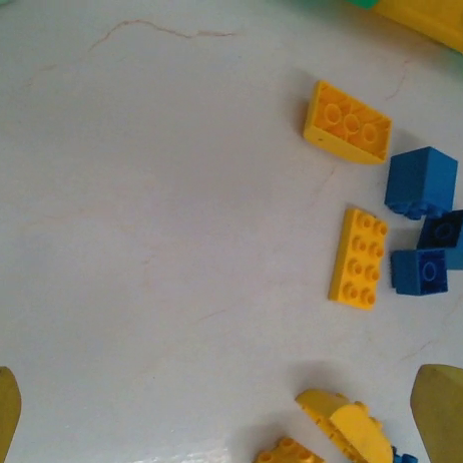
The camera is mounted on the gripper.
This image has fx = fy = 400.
- the yellow lego at pixel (346, 127) L/R: Right.
- fingertip distance (the yellow brick at pixel (353, 286)): 18.6 cm.
- the yellow lego at pixel (346, 127) distance from viewpoint: 24.7 cm.
